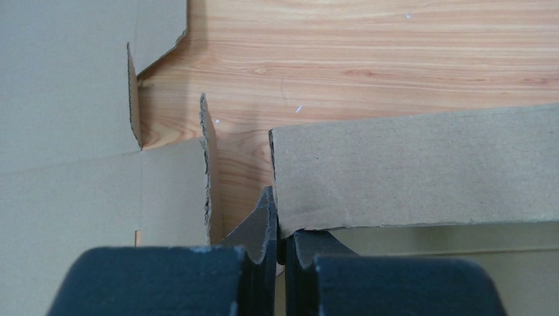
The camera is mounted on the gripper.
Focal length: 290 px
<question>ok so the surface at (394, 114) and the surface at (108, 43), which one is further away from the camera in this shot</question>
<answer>the surface at (108, 43)</answer>
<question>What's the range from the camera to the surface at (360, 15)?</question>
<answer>around 24.4 centimeters</answer>
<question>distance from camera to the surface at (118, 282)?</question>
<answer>around 3.1 centimeters</answer>
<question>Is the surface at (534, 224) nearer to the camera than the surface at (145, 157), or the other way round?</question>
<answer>the surface at (534, 224)</answer>
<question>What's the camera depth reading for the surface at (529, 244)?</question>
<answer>around 17.4 centimeters</answer>
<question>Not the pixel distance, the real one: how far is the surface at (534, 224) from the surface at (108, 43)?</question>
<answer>around 35.7 centimeters</answer>
